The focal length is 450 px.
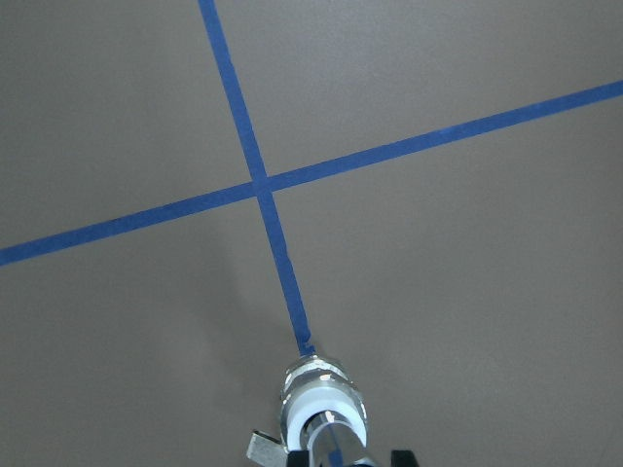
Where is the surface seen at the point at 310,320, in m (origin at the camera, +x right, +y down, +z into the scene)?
(-0.001, 0.056, 0.283)

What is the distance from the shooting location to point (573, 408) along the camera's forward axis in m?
0.29

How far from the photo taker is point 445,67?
0.982 feet

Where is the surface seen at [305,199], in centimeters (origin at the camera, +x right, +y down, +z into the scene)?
(-0.4, -2.1, 28.8)

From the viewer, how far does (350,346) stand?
0.28 meters

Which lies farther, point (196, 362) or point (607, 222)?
point (607, 222)

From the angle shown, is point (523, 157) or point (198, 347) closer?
point (198, 347)

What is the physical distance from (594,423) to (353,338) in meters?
0.17

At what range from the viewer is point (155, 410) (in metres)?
0.27

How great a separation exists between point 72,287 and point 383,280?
7.59 inches

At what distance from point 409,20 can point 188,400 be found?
283 millimetres

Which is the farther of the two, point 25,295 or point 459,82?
point 459,82

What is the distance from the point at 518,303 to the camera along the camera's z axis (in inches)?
11.48

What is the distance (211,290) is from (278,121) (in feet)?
0.38

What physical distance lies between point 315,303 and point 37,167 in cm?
19.3

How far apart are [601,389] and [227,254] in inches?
10.13

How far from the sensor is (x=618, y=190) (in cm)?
30.1

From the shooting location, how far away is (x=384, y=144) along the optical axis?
0.962 ft

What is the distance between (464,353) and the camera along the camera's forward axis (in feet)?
0.94

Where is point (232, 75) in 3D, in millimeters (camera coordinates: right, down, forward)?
(-51, -101, 290)

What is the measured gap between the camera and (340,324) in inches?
11.17
